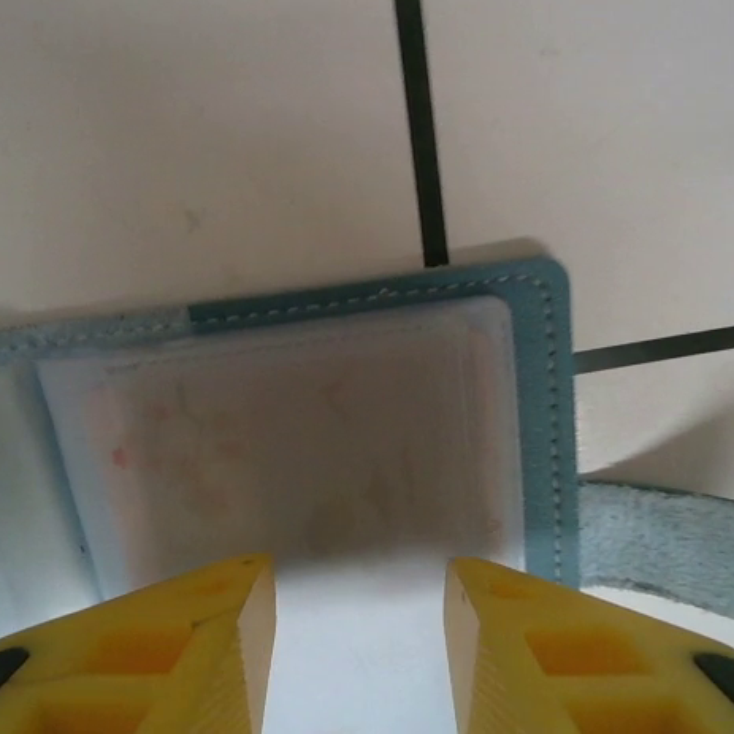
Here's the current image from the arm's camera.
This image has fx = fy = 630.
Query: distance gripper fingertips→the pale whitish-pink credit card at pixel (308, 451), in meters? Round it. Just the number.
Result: 0.02
